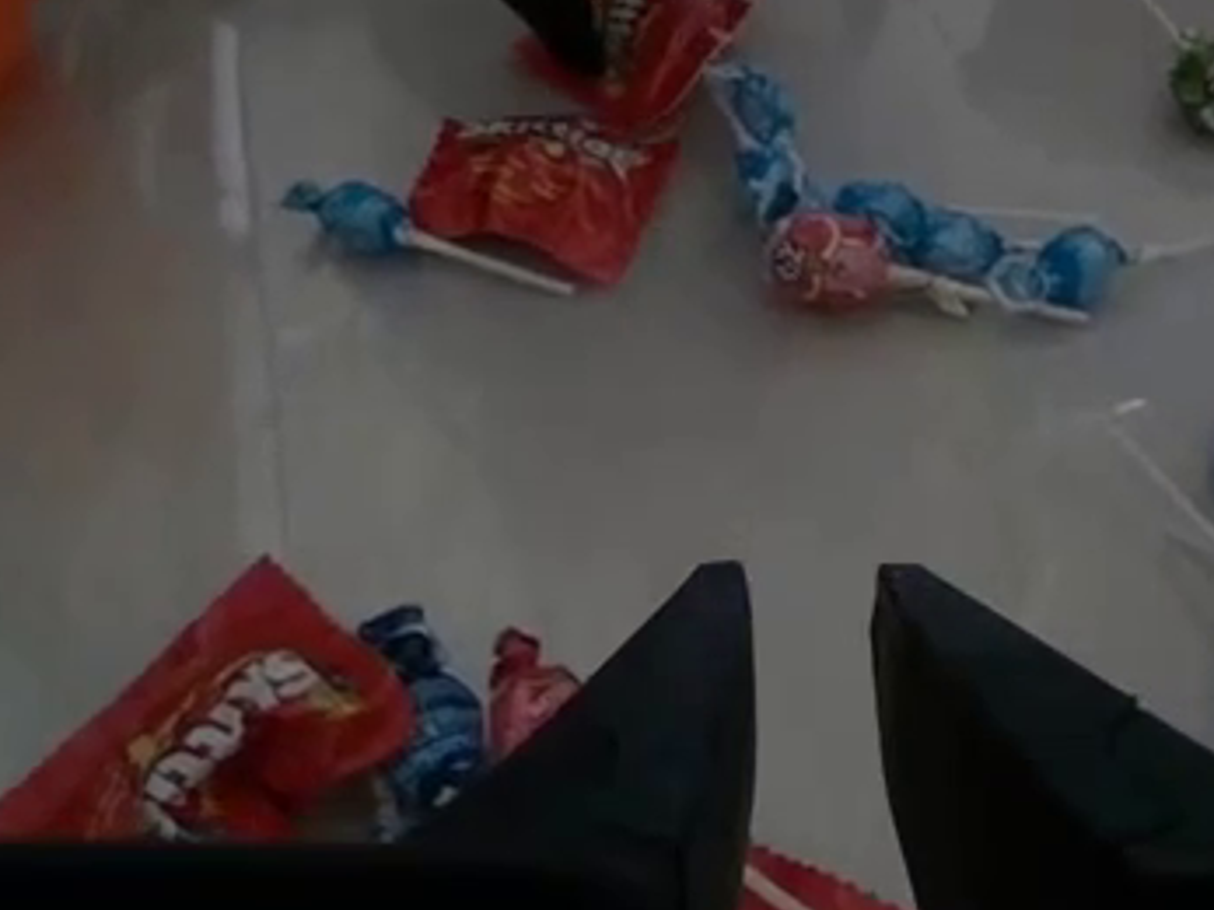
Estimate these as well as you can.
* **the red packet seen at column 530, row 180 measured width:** 6.9 cm
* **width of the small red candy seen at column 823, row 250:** 3.3 cm
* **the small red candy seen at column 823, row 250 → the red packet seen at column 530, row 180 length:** 9.0 cm
